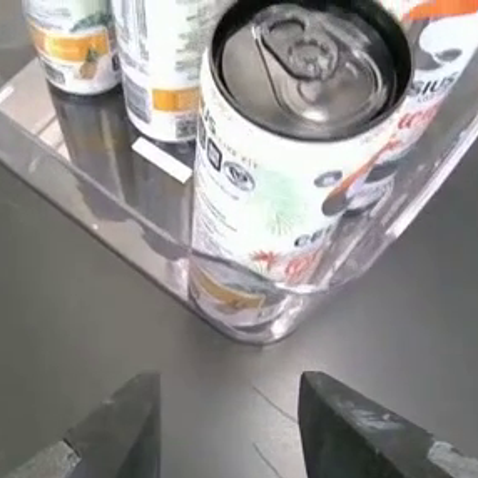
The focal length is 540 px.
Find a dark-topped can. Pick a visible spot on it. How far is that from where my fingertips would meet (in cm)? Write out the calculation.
Where the fingertips would meet: pixel (229, 395), depth ≈ 10.9 cm
Dark-topped can: pixel (308, 69), depth ≈ 14.4 cm
Ahead = object depth - fingertip depth = 14.4 - 10.9 = 3.5 cm
Right of the fingertips ≈ 2.5 cm
Down from the fingertips ≈ -8.1 cm
Total distance = sqrt(ahead^2 + right^2 + down^2) = sqrt(3.5^2 + 2.5^2 + (-8.1)^2) = 9.2 cm
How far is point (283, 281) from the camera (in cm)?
22.4
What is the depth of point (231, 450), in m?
0.266
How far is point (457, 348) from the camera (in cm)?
28.2
